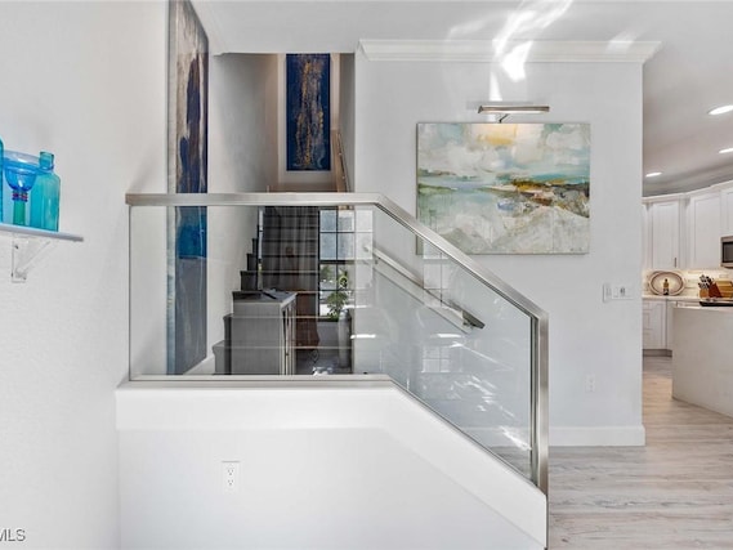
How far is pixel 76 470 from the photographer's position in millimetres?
1432

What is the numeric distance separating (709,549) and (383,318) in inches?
72.9

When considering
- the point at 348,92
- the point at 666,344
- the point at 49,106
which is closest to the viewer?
the point at 49,106

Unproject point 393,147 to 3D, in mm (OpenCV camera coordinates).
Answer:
(193, -924, 3106)

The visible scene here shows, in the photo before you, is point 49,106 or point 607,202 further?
point 607,202

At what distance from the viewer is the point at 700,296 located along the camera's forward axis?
21.3 ft

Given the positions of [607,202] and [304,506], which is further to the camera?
[607,202]

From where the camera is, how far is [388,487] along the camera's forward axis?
72.5 inches

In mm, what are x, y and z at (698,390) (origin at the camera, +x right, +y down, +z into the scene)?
(3141, 1099, 4187)

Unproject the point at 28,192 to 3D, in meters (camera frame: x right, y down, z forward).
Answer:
(-0.86, -0.21, 1.05)

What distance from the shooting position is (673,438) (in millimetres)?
3361

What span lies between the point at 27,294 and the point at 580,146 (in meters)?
3.35

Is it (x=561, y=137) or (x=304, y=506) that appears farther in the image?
(x=561, y=137)

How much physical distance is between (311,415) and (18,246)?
1194 millimetres

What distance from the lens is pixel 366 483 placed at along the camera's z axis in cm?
183

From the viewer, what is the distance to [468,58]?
3098 mm

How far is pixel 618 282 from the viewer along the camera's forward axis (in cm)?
322

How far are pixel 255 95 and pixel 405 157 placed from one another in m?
2.44

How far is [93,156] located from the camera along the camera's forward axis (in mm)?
1506

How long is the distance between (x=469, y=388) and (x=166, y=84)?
2193 mm

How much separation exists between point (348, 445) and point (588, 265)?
7.65 feet

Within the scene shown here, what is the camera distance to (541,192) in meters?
3.15

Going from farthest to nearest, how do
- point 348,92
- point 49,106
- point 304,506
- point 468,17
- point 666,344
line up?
point 666,344 → point 348,92 → point 468,17 → point 304,506 → point 49,106
